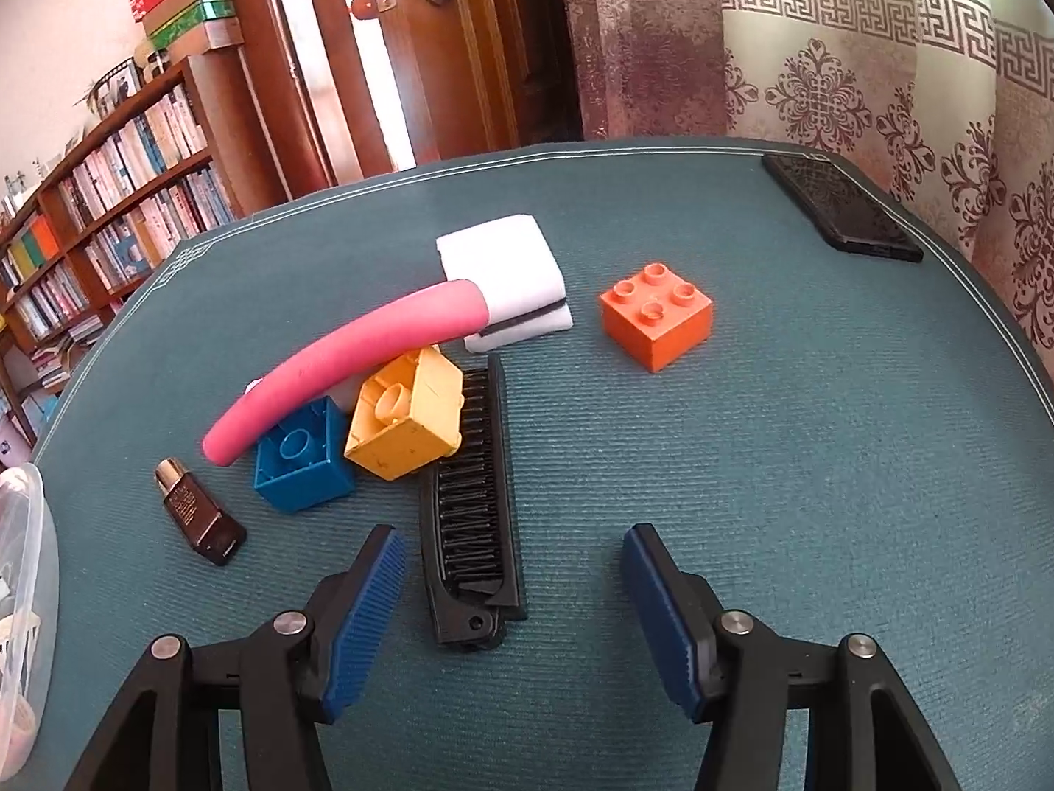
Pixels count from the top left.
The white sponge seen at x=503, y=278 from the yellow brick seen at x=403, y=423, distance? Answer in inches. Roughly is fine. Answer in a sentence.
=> It's about 3 inches.
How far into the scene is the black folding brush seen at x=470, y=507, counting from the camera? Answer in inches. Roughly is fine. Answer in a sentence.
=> The black folding brush seen at x=470, y=507 sits about 5 inches away.
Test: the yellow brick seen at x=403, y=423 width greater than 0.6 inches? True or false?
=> true
